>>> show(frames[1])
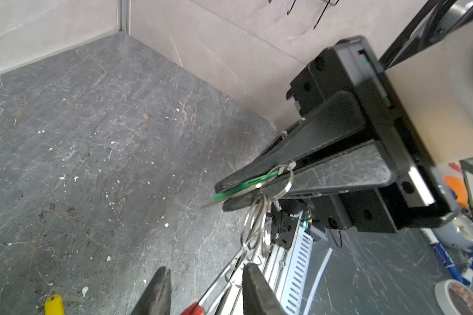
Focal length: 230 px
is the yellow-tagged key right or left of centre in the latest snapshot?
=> Left
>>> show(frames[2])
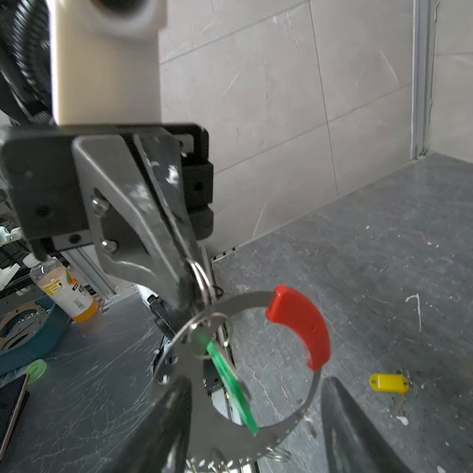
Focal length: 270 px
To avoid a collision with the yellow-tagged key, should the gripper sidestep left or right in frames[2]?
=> Left
